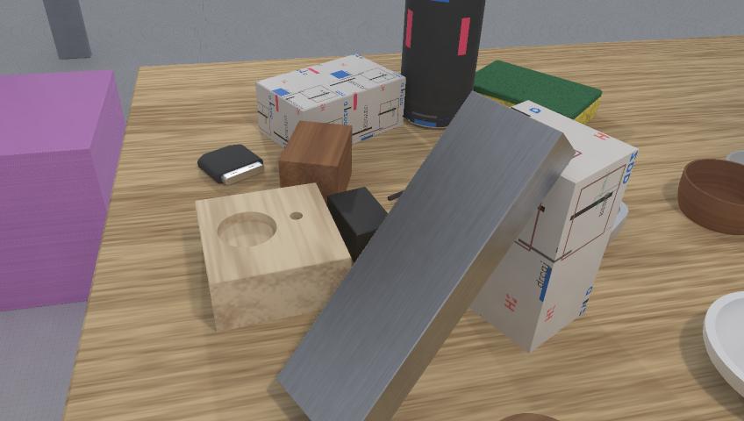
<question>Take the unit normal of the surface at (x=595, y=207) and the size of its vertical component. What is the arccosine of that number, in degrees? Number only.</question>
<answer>90</answer>
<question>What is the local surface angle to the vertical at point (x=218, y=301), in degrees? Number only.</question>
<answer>0</answer>
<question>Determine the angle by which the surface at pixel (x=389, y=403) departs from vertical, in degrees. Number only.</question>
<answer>0</answer>
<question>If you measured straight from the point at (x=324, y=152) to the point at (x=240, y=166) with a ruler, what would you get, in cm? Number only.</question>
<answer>8.1</answer>
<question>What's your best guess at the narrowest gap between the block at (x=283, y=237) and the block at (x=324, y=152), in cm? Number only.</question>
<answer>1.2</answer>
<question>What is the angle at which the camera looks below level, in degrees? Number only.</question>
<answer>35</answer>
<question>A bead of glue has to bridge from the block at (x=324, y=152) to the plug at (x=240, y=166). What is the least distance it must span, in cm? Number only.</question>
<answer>2.6</answer>
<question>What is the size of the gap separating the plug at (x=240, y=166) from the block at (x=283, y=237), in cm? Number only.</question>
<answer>6.5</answer>
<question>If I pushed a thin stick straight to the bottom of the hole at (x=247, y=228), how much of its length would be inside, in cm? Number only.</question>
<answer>0.7</answer>
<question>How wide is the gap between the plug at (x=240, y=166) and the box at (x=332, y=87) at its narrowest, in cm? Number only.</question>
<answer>2.9</answer>
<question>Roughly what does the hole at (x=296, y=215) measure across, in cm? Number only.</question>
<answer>0.8</answer>
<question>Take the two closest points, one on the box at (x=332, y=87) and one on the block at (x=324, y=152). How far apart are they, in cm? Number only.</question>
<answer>0.9</answer>
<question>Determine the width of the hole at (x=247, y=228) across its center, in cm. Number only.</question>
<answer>3.4</answer>
